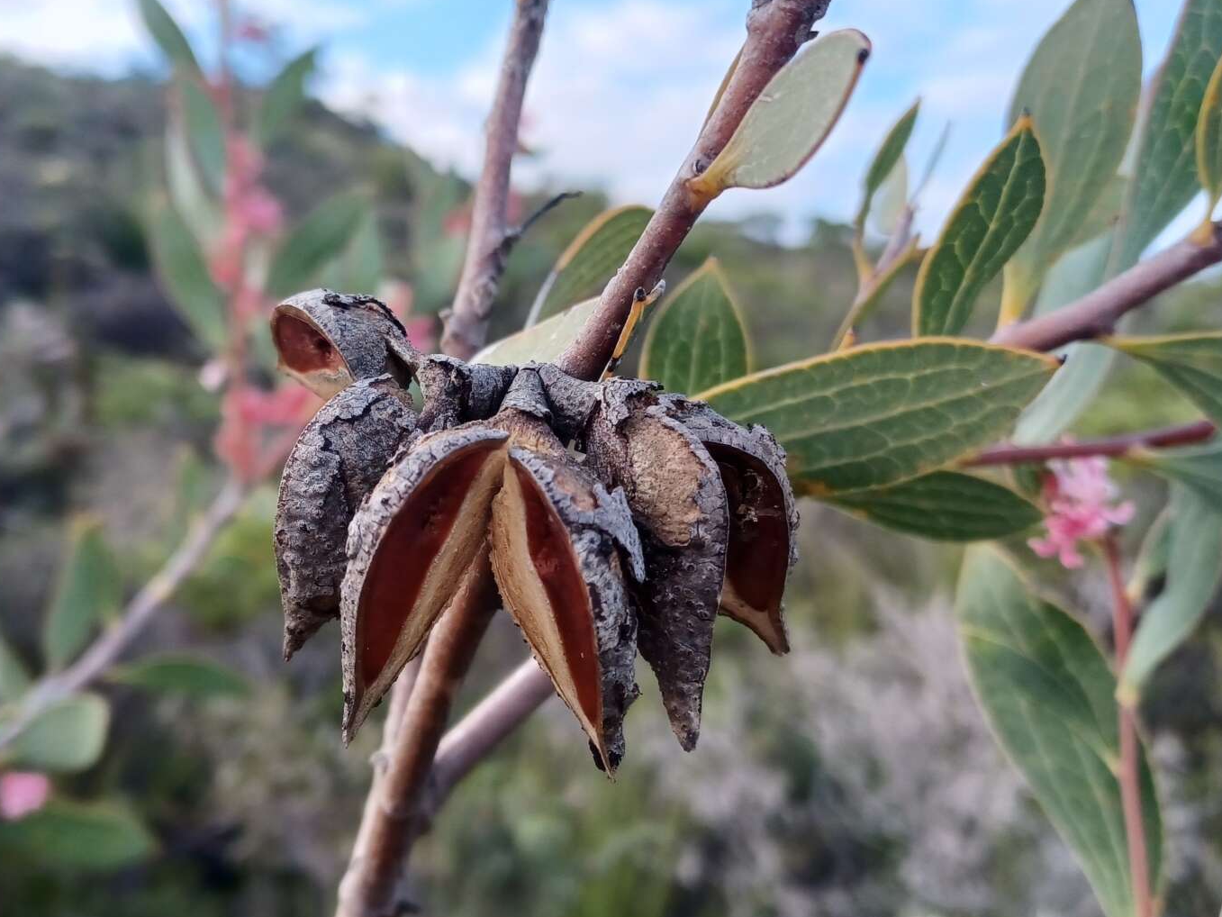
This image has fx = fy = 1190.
(1) From this photo, how wide is the cluster of seed pods at (542, 508)? Measure in cm. Number only.
Solution: 4
(2) How long does the open seed capsule at (667, 540) measure from end to end? Measure in cm. Number only.
Solution: 3
(3) How much distance separates the camera from the open seed capsule at (667, 540)? Measure in cm. Number only.
Solution: 9
